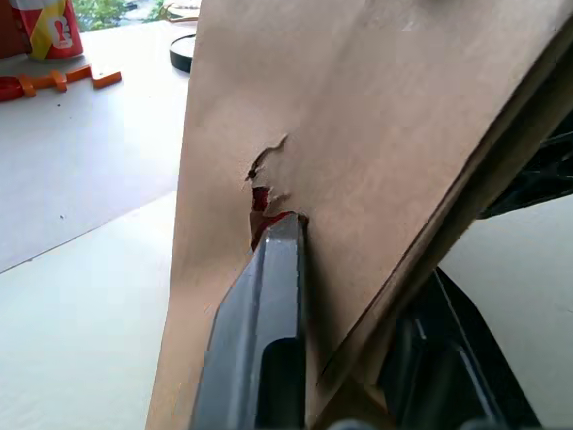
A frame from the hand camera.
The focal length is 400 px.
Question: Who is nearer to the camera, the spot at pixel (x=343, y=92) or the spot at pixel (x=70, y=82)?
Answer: spot at pixel (x=343, y=92)

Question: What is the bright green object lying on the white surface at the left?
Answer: It's orange, not green

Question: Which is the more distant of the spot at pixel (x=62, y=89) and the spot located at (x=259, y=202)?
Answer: spot at pixel (x=62, y=89)

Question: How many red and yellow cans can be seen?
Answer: One

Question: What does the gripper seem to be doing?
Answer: Handling a torn paper bag

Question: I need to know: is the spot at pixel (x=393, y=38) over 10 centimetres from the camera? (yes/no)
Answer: No.

